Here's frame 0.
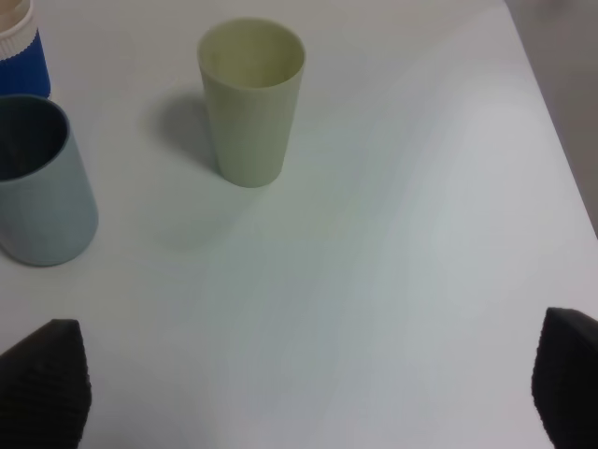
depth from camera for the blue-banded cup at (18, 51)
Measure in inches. About 16.4 inches.
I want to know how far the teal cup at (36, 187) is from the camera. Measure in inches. About 12.6 inches.
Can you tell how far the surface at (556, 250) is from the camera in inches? About 16.9 inches.
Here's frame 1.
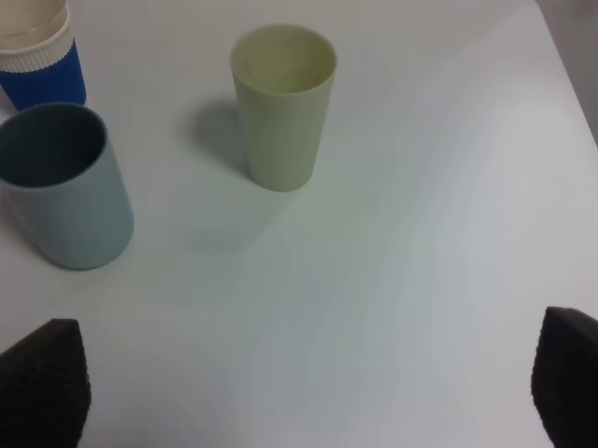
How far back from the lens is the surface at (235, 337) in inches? About 14.5 inches.
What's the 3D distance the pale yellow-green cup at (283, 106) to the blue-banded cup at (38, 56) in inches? About 7.6 inches.
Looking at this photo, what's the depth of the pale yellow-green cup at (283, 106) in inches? About 14.1 inches.
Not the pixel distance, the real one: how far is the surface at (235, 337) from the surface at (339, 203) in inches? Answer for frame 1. About 5.4 inches.
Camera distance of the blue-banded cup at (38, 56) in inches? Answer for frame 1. About 16.3 inches.
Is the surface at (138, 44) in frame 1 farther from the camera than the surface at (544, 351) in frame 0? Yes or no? Yes.
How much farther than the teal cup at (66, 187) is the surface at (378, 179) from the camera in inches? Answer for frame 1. About 5.5 inches.
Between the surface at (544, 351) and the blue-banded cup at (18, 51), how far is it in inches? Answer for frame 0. About 16.6 inches.
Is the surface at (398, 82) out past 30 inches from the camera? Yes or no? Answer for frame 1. No.
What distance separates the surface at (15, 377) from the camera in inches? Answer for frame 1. About 3.7 inches.
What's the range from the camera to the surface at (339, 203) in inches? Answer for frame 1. About 17.3 inches.
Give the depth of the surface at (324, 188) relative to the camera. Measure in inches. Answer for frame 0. About 17.6 inches.
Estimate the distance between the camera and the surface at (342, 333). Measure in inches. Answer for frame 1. About 14.7 inches.
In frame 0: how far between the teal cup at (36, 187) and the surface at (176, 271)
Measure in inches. About 4.3 inches.
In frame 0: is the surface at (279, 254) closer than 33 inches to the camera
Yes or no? Yes.
